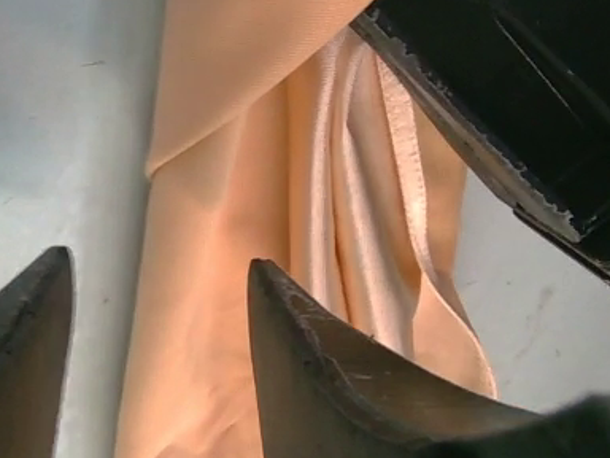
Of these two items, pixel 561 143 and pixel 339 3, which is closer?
pixel 339 3

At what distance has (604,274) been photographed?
179 mm

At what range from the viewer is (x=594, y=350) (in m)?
0.41

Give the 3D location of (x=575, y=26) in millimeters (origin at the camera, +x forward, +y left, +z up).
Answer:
(164, -59, 45)

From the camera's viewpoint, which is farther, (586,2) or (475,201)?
(475,201)

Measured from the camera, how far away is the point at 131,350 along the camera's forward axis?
19.4cm

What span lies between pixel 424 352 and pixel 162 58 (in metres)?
0.14

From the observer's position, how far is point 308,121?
17.8 cm

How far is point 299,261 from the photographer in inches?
7.79

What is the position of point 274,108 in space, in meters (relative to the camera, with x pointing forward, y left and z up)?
(0.178, 0.008, 0.031)

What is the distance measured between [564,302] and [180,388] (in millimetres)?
219

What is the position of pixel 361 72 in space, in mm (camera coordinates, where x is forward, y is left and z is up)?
(184, -14, 41)

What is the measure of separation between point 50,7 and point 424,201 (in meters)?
0.13

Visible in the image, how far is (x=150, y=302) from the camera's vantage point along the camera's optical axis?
18.4cm

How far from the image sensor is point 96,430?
20.6 cm

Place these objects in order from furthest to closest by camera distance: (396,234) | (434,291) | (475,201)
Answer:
(475,201)
(434,291)
(396,234)

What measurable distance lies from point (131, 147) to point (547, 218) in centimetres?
10.0

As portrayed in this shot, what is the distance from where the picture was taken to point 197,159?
0.548 feet

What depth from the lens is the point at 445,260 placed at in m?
0.24

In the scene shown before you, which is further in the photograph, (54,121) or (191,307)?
(191,307)

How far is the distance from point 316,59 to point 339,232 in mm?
54

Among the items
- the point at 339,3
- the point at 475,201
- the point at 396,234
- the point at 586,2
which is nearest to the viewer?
the point at 339,3

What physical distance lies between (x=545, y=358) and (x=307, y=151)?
0.791ft
